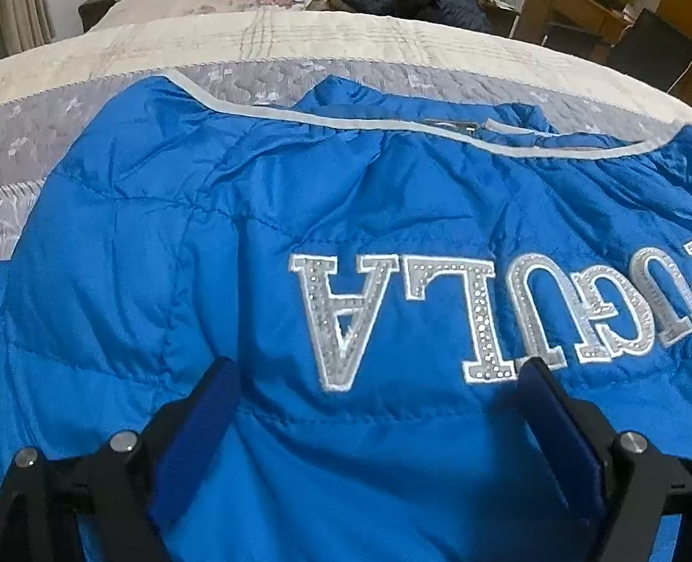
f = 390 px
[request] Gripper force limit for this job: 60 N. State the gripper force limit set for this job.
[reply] 60 N
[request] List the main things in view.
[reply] Blue padded jacket, cream and grey patterned cover, gripper fingers
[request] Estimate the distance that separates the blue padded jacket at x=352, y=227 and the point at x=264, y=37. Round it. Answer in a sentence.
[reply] Between the blue padded jacket at x=352, y=227 and the point at x=264, y=37, the distance is 0.32 metres.
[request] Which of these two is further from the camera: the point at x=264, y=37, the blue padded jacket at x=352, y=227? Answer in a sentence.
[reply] Between the blue padded jacket at x=352, y=227 and the point at x=264, y=37, the one that lies farther from the camera is the point at x=264, y=37.
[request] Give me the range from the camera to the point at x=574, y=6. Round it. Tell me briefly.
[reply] The depth at the point at x=574, y=6 is 1.66 metres.
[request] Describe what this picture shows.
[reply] A blue quilted jacket with silver-grey letters, upside down in this view, lies spread on a cream and grey patterned cover, with two dark gripper fingers in the foreground.
